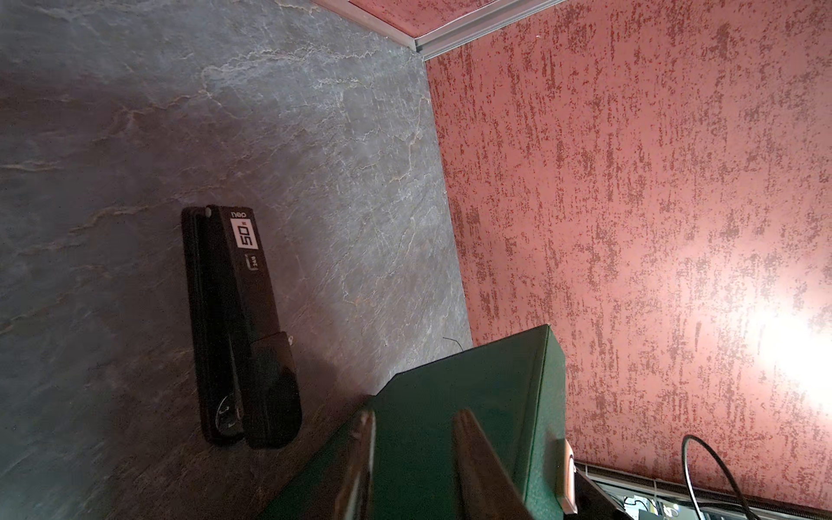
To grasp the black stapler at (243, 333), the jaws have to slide left.
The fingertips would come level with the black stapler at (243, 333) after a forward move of 7.6 centimetres.
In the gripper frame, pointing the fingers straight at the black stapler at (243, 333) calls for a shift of 10.2 centimetres left and 2.9 centimetres down.
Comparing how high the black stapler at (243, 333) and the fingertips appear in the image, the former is higher.
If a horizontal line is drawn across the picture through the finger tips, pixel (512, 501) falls below it.
